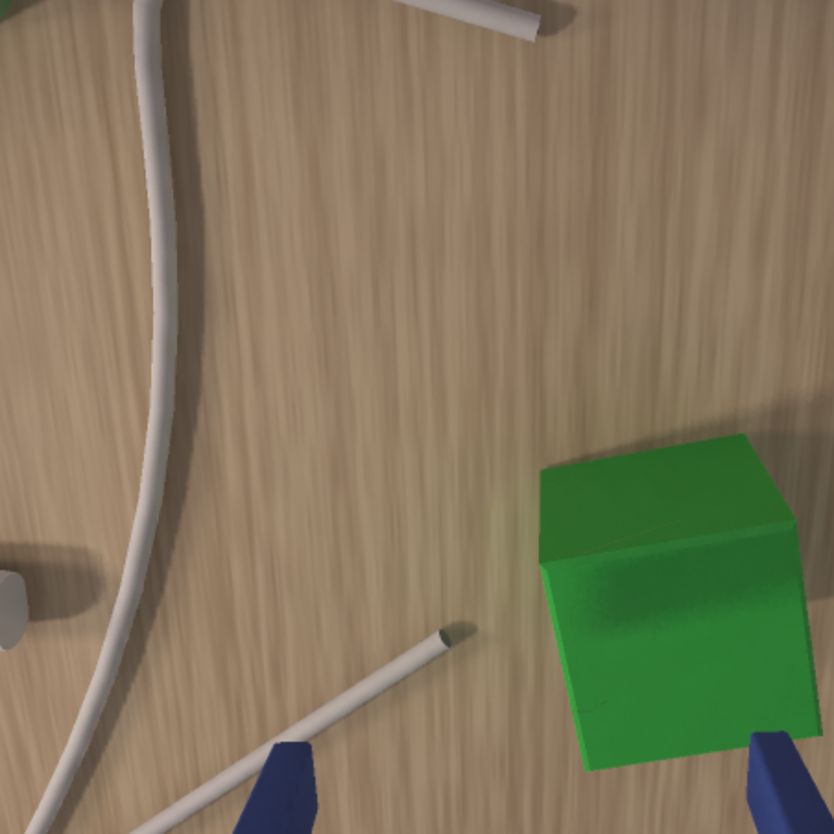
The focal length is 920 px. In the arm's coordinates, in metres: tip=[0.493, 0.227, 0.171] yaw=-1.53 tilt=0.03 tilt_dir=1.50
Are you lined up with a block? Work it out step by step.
Block: at (676, 602)
Going straight down, the gripper lands at: (534, 547)
Offset right in the picture ~ 0.030 m
Offset up in the picture ~ 0.014 m (measured in the arm's xy plane; from this camera angle, the point appears below the landing spot)
Picture right, in the arm's axes = (cos(yaw), sin(yaw)) = (cos(-1.53), sin(-1.53)) = (0.041, -0.999)
Picture up, in the arm's axes = (-sin(yaw), cos(yaw)) = (0.999, 0.041)
Move = offset right * picture right + offset up * picture up = 0.030 * (0.041, -0.999) + 0.014 * (0.999, 0.041) = (0.015, -0.029) m
Target = tip + move = (0.493, 0.227) + (0.015, -0.029) = (0.508, 0.198) m
Length of the move = sqrt(0.015**2 + (-0.029)**2) = 0.033 m
Lined up (within 0.02 m)? 0.033 >= 0.02, so no
